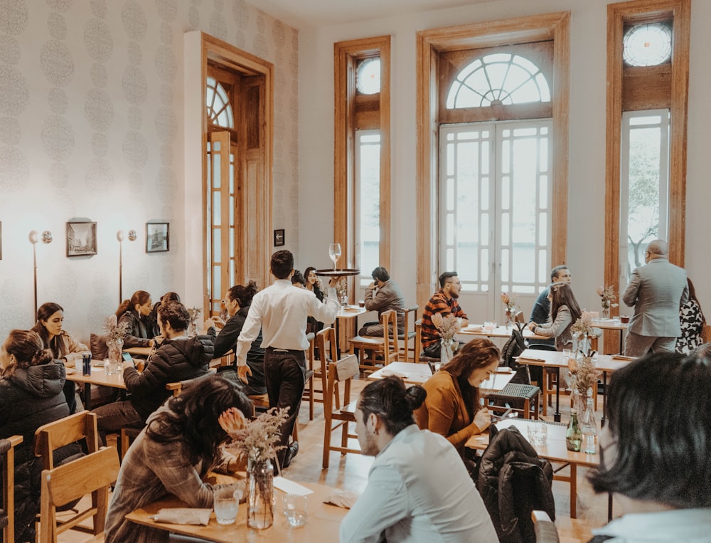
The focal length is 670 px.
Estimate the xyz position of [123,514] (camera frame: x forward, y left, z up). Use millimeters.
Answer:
(2717, 939, -984)

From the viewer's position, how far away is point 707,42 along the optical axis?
823cm

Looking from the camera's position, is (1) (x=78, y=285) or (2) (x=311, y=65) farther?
(2) (x=311, y=65)

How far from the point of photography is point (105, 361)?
5457 mm

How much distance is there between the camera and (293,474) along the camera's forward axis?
5.27m

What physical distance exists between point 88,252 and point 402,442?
521cm

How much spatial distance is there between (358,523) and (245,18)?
8217mm

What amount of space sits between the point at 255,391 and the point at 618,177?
5.63m

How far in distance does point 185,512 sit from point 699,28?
841 centimetres

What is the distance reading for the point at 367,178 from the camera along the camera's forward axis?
10297 mm

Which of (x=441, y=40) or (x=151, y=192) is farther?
(x=441, y=40)

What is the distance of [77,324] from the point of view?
6652 mm

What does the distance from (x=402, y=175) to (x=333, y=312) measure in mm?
4661

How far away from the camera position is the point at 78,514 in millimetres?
3457

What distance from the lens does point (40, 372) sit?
4059mm

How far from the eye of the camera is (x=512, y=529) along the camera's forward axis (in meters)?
2.96

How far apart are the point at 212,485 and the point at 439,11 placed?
831 cm

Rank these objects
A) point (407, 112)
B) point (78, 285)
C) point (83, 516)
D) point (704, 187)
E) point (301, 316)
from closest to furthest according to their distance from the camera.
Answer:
point (83, 516) → point (301, 316) → point (78, 285) → point (704, 187) → point (407, 112)

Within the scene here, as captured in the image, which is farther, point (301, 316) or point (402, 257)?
point (402, 257)

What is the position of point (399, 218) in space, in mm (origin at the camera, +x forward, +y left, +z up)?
(9969, -649, 792)

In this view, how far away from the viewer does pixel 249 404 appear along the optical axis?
290 centimetres

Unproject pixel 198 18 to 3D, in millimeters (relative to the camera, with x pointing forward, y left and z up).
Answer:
(8250, 1935, 3110)

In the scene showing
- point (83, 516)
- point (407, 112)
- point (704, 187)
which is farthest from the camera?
point (407, 112)
